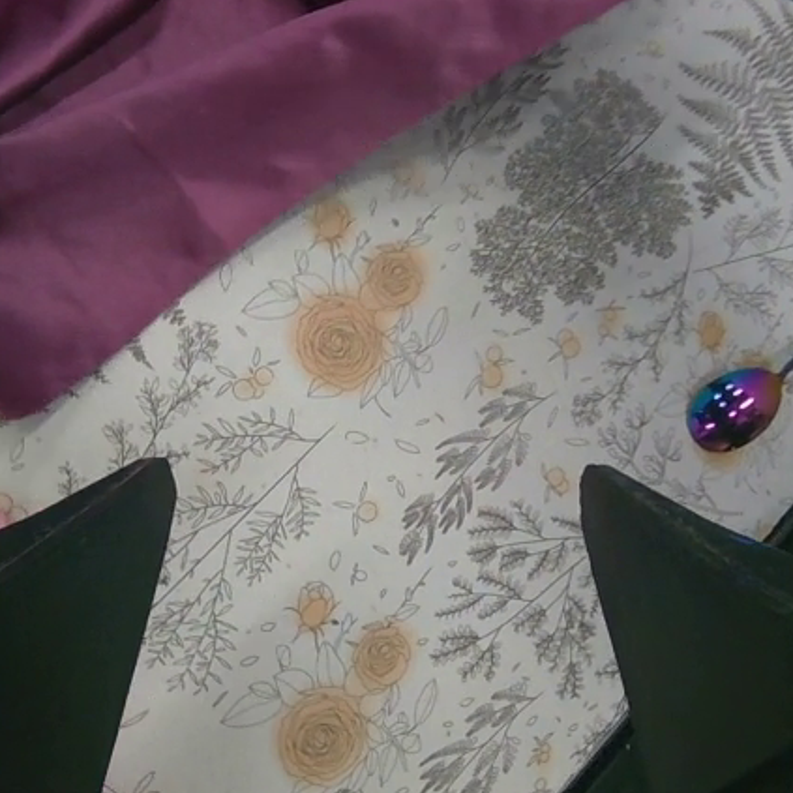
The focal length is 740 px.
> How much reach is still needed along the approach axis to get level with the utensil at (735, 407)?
161 millimetres or so.
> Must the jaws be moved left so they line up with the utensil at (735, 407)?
No
